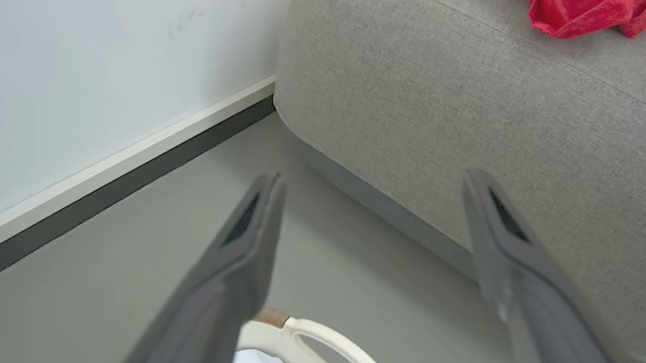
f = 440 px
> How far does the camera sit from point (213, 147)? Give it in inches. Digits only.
27.1
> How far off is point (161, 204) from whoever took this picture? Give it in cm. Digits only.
60.5
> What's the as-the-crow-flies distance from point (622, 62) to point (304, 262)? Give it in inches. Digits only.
16.3
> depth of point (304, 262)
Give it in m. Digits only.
0.576
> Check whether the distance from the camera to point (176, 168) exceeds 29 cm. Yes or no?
yes
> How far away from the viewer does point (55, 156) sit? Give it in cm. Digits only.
48.9
